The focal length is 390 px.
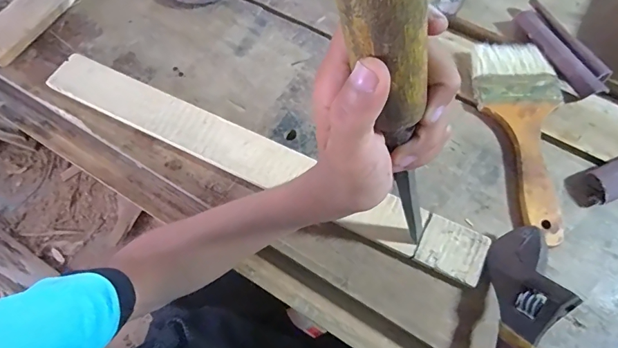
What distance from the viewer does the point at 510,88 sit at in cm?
35.2

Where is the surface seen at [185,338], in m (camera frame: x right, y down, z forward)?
(-0.137, 0.183, 0.435)

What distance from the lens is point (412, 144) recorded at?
0.189 metres

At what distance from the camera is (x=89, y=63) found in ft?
1.240

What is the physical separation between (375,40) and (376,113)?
0.092 feet

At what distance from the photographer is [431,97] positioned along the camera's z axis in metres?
0.174

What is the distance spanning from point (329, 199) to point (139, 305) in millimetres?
184

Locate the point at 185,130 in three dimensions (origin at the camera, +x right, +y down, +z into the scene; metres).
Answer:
(-0.110, -0.039, 0.350)

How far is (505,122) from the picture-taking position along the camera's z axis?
1.114 feet

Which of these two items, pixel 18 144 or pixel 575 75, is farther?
pixel 18 144

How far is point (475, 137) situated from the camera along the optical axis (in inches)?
13.68

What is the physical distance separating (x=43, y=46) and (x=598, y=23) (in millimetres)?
557

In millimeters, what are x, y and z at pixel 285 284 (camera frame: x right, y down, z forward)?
(-19, 92, 326)

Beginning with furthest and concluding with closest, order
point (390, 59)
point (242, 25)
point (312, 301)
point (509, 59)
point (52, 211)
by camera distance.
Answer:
point (52, 211)
point (242, 25)
point (509, 59)
point (312, 301)
point (390, 59)

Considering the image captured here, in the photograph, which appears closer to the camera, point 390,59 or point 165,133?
point 390,59

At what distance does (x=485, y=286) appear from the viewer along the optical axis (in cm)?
30.0

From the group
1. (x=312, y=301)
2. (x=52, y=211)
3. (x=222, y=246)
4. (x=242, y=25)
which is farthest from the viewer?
(x=52, y=211)

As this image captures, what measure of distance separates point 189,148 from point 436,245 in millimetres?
222

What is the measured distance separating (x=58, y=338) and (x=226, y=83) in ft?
0.796

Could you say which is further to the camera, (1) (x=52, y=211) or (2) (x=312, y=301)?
(1) (x=52, y=211)

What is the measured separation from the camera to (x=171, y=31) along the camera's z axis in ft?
1.331

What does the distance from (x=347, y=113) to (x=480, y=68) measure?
0.266m

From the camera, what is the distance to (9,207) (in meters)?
1.287
